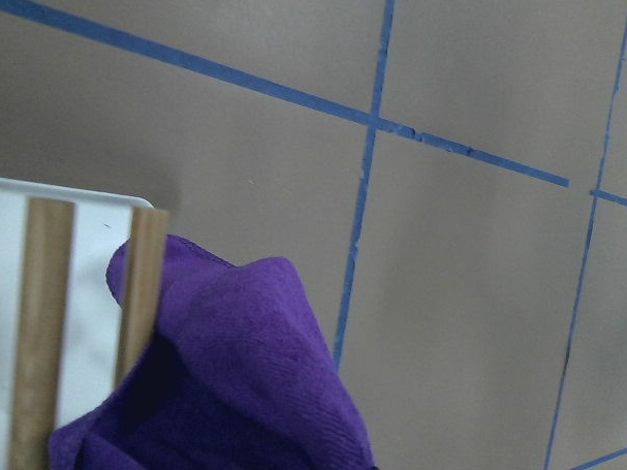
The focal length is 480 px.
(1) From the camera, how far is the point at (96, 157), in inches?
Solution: Approximately 11.4 in.
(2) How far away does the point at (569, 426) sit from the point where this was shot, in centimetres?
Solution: Maybe 67.8 cm.
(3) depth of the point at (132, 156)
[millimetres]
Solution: The point at (132, 156) sits about 301 mm away.
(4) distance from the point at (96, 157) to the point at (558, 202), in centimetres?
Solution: 51.8 cm
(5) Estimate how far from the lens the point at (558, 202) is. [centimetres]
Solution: 58.1 cm from the camera.
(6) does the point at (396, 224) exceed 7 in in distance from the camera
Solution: yep
